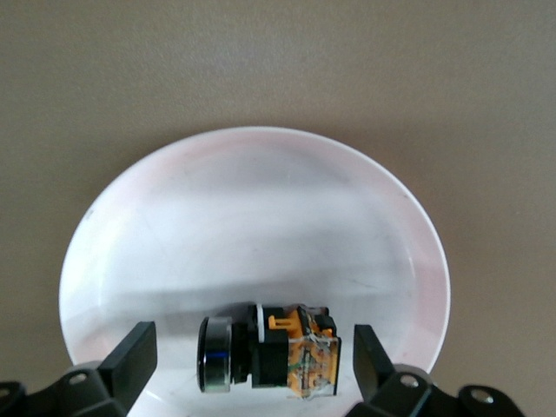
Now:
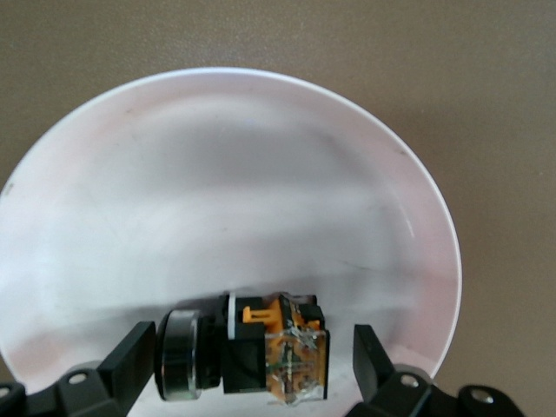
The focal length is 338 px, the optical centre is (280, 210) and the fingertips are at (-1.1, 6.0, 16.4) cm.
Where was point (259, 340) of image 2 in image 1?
[283, 344]
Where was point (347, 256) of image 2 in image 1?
[355, 276]
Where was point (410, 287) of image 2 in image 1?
[407, 302]
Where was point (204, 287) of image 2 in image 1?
[235, 298]
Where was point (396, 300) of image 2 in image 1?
[396, 313]
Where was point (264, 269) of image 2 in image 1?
[285, 284]
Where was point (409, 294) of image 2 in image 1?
[407, 309]
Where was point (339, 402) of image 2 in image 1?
[342, 401]
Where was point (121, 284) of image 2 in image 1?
[164, 292]
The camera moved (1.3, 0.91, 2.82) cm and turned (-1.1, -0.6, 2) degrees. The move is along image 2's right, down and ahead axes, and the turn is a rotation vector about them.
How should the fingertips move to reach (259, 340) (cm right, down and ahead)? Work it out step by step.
In image 1: (283, 344)
Lens distortion: small
Without the rotation = (283, 344) rotated by (1.1, 0.6, -2) degrees = (291, 336)
Disparity in x = 291 - 259 = 32 px
Pixels from centre = 291 - 280 = 11 px
Depth = (focal length · move right - pixels from centre · move ahead) / disparity = (338 · 1.3 - 11 · 2.82) / 32 = (439.4 - 31.02) / 32 = 408.38 / 32 = 12.8 cm
Right of the camera = (x - centre x) · depth / focal length = (259 - 280) · 12.8 / 338 = -0.8 cm
Down from the camera = (y - centre y) · depth / focal length = (340 - 210) · 12.8 / 338 = 4.9 cm
Offset = (right, down, depth) - fingertips = (-0.8, 4.9, 12.8) - (-1.1, 6.0, 16.4) = (0.3, -1.1, -3.6) cm
If I closed now, would that point be between the fingertips? maybe
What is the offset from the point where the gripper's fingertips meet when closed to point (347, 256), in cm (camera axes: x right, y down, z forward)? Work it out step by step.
In image 1: (355, 276)
Lens distortion: small
Without the rotation = (355, 276) rotated by (1.1, 0.6, -2) degrees = (361, 267)
Disparity in x = 361 - 347 = 14 px
Pixels from centre = 361 - 280 = 81 px
Depth = (focal length · move right - pixels from centre · move ahead) / disparity = (338 · 1.3 - 81 · 2.82) / 14 = (439.4 - 228.42) / 14 = 210.98 / 14 = 15.1 cm
Right of the camera = (x - centre x) · depth / focal length = (347 - 280) · 15.1 / 338 = 3.0 cm
Down from the camera = (y - centre y) · depth / focal length = (256 - 210) · 15.1 / 338 = 2.1 cm
Offset = (right, down, depth) - fingertips = (3.0, 2.1, 15.1) - (-1.1, 6.0, 16.4) = (4.1, -3.9, -1.3) cm
If I closed now, would that point be between the fingertips? no
